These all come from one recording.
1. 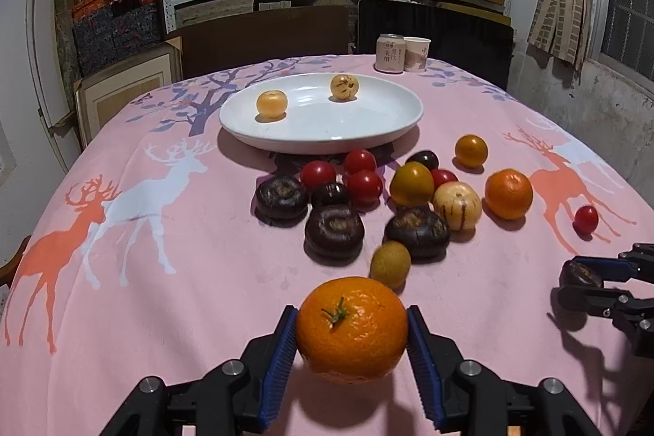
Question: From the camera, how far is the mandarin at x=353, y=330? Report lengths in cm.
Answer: about 9.6 cm

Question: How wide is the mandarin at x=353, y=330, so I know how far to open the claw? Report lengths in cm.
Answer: about 4.2 cm

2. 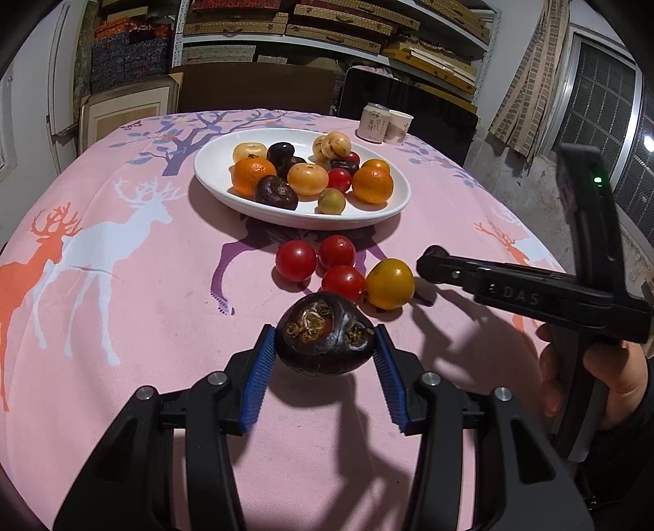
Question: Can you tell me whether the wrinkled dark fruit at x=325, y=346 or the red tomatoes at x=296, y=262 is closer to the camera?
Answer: the wrinkled dark fruit

